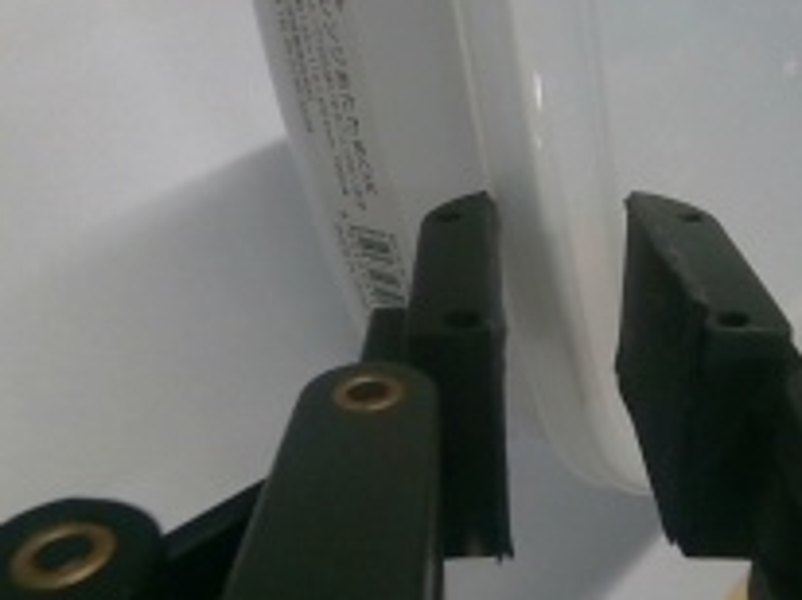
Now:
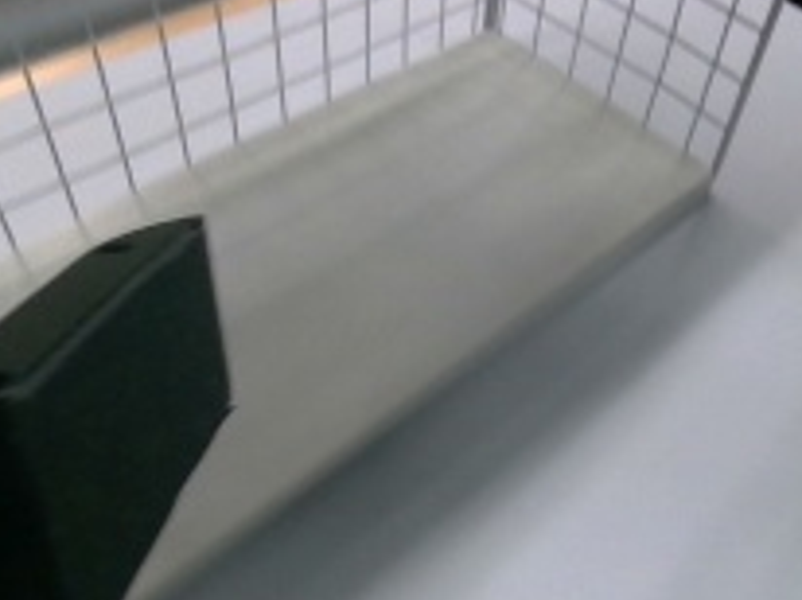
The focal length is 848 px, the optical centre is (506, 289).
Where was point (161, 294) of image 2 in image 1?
on the gripper
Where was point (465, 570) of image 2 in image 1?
out of view
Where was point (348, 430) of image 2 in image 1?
out of view
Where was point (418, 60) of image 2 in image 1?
out of view
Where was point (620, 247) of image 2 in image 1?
out of view
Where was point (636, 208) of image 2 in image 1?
out of view
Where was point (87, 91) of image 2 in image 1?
out of view
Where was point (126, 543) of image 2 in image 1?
on the gripper
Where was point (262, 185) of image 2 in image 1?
out of view
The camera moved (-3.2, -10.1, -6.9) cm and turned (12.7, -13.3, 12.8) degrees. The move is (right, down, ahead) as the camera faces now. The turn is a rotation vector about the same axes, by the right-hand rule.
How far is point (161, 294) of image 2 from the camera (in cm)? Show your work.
Match in image 1: it moves with the camera, so can't triangulate
Estimated depth: about 9.1 cm
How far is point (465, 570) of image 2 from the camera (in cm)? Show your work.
Match in image 1: out of view, so can't triangulate
Estimated depth: about 27.6 cm
